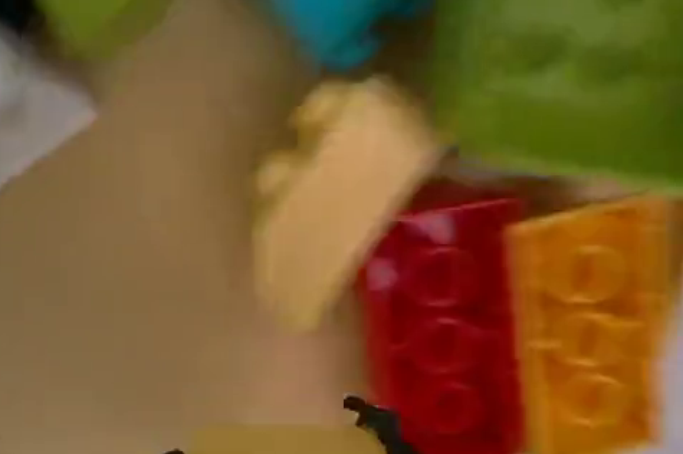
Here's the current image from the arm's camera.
Prompt: Measure the width of the pale yellow block at (329, 194) from the image.
Response: 2.5 cm

Prompt: how far apart the orange-yellow block at (588, 273) and the pale yellow block at (329, 194)
Response: 6.3 cm

Prompt: What is the length of the pale yellow block at (329, 194) at its widest or tallest, whichever is longer?
Response: 4.3 cm

Prompt: How much distance separates the camera from the orange-yellow block at (588, 273)?
Response: 12.3 cm

